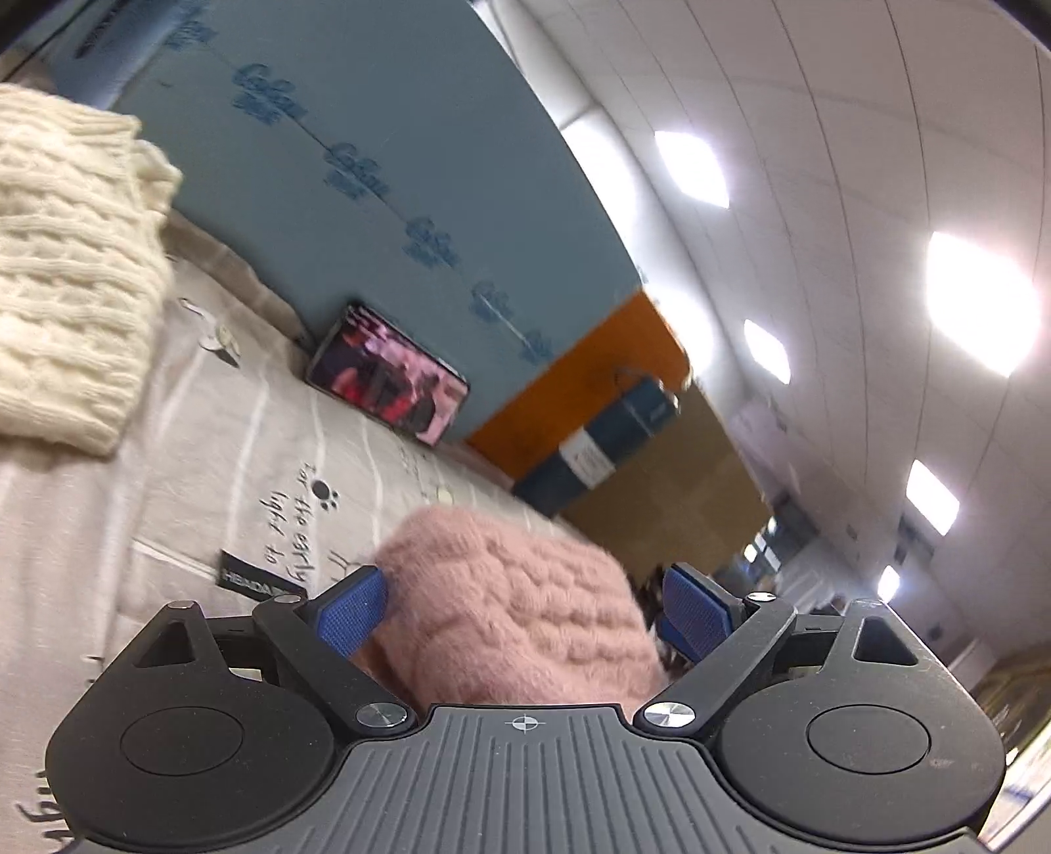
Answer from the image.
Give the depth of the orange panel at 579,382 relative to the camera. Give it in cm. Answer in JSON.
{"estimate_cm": 57.0}

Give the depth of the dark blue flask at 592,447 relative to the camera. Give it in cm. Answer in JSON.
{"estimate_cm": 56.2}

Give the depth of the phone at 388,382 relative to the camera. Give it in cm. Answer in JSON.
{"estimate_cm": 38.7}

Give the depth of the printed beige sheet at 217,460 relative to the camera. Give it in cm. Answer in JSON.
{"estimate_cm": 19.0}

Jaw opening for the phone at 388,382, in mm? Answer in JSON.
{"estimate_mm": 71}

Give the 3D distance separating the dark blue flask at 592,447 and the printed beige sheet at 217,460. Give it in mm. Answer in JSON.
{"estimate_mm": 429}

